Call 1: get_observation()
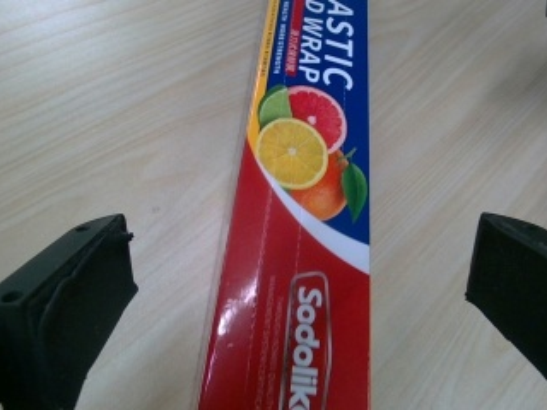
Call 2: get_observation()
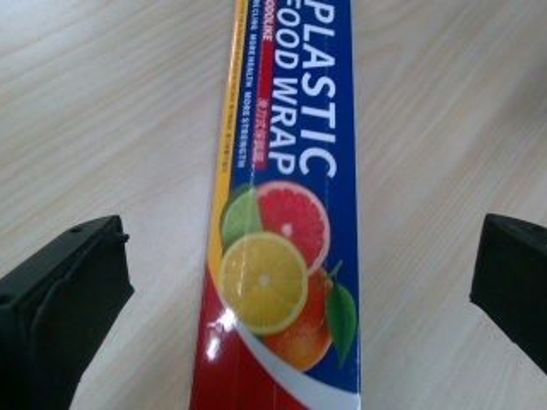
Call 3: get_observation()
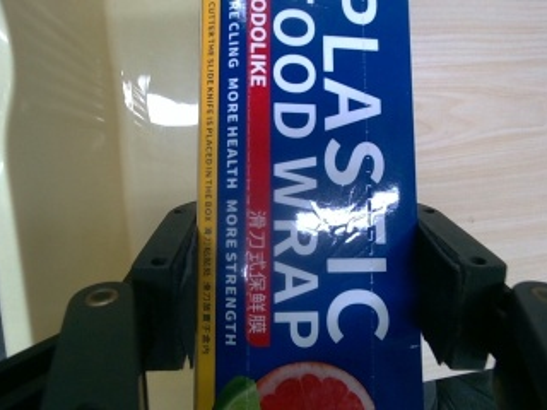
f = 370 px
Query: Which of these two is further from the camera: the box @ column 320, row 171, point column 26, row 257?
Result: point column 26, row 257
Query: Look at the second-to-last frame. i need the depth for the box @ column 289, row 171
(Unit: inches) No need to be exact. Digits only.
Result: 5
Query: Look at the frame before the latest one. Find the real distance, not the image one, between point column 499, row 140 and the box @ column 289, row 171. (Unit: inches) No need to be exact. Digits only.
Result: 7
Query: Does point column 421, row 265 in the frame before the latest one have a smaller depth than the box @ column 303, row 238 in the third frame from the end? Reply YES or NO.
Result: NO.
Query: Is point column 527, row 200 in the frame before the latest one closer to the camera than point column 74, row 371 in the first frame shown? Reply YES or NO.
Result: NO.
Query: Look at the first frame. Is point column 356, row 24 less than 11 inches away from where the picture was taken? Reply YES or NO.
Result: YES.
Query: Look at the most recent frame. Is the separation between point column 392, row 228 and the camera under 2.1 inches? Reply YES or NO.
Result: NO.
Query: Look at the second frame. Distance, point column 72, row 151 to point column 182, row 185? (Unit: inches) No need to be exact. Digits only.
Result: 2
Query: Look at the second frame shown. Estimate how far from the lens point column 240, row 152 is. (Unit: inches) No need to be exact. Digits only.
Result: 5
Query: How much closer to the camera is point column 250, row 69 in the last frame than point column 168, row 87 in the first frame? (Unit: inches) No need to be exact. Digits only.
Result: 5
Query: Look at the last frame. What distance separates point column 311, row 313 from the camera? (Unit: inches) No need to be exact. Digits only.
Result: 3
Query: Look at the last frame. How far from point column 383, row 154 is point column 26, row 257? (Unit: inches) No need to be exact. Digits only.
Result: 5
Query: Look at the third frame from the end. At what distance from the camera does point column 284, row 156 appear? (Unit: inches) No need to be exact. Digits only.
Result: 6
